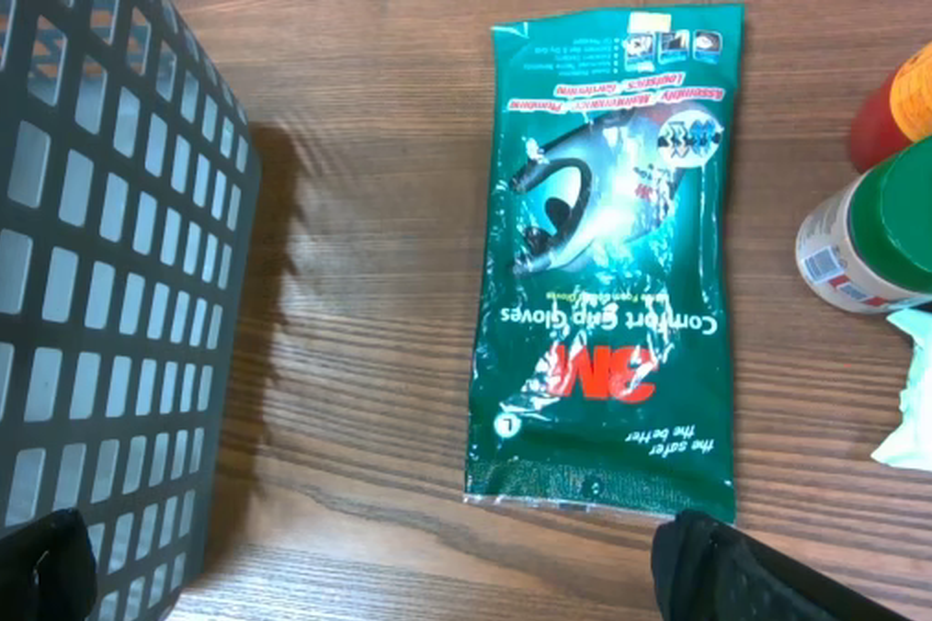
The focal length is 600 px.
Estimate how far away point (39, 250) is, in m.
0.204
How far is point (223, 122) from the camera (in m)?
0.336
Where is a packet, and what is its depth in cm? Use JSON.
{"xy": [603, 351], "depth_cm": 33.1}
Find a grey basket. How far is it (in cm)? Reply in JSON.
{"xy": [32, 195], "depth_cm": 19.8}
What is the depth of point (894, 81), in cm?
28.1
